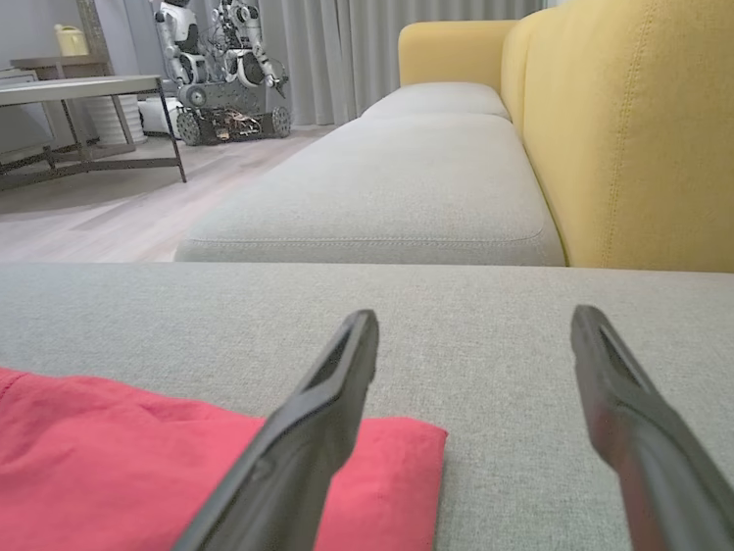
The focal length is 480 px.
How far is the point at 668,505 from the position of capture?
0.187 feet

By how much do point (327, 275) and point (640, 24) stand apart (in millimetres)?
415

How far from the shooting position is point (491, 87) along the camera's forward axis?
2618 millimetres

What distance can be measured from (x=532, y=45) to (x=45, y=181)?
8.037 ft

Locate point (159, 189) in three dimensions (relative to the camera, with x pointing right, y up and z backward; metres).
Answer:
(-0.904, 0.380, -2.385)

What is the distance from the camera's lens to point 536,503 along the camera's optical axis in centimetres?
20.7

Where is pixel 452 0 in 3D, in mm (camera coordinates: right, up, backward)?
(587, 1913, -3335)

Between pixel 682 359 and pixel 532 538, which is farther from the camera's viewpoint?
pixel 682 359

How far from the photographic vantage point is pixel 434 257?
0.645 meters

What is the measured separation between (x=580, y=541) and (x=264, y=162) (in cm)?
276.8

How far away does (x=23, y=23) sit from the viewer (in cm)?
300.5

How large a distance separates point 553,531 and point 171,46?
394.3 cm

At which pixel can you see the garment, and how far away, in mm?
(85, 473), 207 mm

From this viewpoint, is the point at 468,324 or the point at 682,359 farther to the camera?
the point at 468,324

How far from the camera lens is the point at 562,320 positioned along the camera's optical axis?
1.115 ft

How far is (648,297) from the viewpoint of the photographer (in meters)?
0.370

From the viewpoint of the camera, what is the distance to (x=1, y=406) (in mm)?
238

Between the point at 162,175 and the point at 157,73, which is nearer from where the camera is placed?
the point at 162,175
